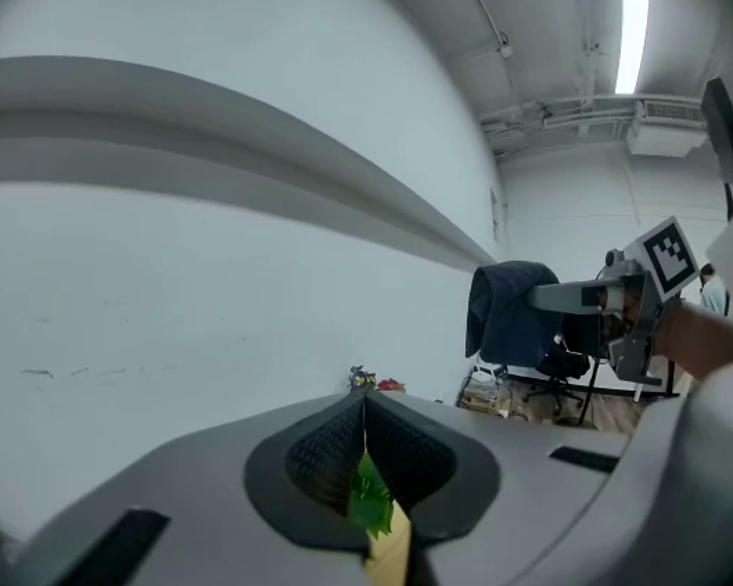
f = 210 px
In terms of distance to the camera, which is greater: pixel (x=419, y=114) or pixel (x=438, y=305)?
pixel (x=438, y=305)
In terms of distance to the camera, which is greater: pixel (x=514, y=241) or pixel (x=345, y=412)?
pixel (x=514, y=241)
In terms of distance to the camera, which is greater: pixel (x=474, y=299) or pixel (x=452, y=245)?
pixel (x=452, y=245)
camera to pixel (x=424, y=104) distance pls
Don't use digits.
seventy-three centimetres
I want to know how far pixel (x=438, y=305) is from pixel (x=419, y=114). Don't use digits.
ninety-seven centimetres
